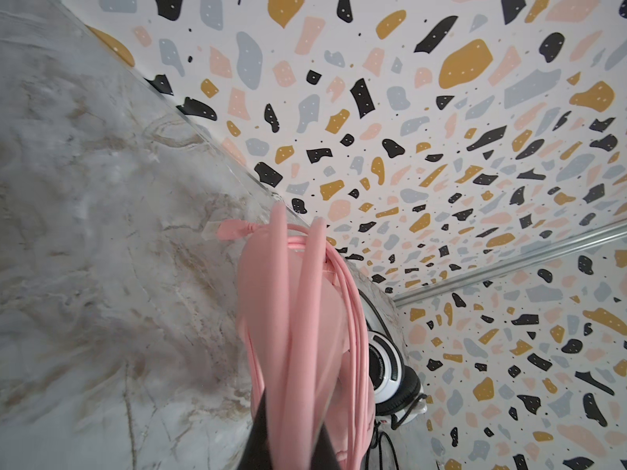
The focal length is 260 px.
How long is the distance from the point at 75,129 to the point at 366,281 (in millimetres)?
660

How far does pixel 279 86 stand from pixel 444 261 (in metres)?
0.65

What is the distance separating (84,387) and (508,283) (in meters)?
0.96

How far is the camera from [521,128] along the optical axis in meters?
0.48

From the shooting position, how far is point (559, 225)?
0.70 meters

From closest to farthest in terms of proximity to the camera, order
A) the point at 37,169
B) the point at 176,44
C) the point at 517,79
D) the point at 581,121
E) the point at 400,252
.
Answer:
the point at 37,169
the point at 176,44
the point at 517,79
the point at 581,121
the point at 400,252

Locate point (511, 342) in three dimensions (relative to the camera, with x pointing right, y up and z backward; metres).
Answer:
(0.532, -0.272, -0.747)

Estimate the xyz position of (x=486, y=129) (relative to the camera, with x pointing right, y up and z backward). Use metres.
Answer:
(0.285, 0.162, -0.470)

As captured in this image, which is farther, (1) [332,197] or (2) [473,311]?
(2) [473,311]

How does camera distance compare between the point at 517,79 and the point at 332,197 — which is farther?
the point at 332,197

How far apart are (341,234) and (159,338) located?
48.3cm

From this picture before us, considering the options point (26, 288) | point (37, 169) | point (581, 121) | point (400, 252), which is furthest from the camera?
point (400, 252)

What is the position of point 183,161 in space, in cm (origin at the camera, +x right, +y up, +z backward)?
(-16.0, 8.3, -31.6)

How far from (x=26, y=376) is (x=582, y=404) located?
0.97 meters

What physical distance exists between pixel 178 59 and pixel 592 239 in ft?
3.24

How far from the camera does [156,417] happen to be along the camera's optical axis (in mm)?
187

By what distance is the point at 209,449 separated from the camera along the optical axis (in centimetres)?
21.1

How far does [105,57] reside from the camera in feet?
0.91

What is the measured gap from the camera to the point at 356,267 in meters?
0.74

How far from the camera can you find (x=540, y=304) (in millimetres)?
750

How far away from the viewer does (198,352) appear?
0.774 feet

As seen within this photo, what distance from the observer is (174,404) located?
0.20 metres

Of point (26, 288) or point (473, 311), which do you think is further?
point (473, 311)
